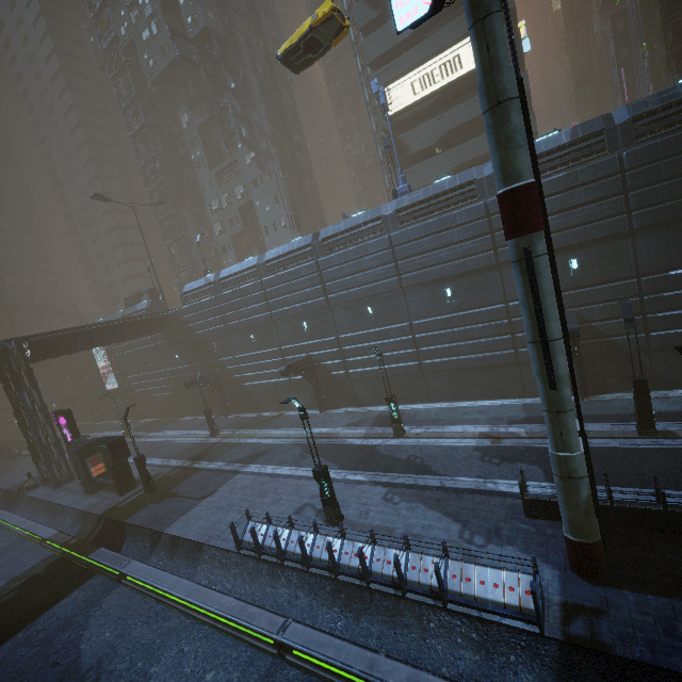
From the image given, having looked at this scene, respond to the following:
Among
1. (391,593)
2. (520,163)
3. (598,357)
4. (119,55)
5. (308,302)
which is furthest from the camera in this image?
(119,55)

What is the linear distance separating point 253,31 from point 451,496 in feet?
195

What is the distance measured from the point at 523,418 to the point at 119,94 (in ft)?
215

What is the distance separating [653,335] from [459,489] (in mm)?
12831

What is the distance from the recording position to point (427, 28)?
29.4 m

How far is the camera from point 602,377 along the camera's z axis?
61.3ft

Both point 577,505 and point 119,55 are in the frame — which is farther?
point 119,55

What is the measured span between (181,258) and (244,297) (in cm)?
3167

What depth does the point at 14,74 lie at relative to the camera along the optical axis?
65.6 meters

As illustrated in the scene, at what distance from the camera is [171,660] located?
1115 centimetres

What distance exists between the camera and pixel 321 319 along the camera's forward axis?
27.0 metres

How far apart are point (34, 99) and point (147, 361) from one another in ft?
208

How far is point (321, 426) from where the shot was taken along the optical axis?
25156 mm

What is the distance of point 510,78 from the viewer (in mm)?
7305

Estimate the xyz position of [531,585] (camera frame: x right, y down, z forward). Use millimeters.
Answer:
(4439, 5707, 7957)

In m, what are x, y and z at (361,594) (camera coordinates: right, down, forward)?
(0.65, 7.92, 10.67)

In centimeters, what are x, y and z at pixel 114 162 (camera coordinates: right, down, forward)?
(-4248, -3348, 6397)

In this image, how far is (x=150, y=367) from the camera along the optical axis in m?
41.1

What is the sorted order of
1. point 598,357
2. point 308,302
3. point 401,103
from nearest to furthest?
point 598,357, point 308,302, point 401,103

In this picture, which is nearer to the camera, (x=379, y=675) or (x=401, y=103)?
(x=379, y=675)

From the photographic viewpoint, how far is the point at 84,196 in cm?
6394

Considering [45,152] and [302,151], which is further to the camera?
[45,152]

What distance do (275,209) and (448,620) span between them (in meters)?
43.5
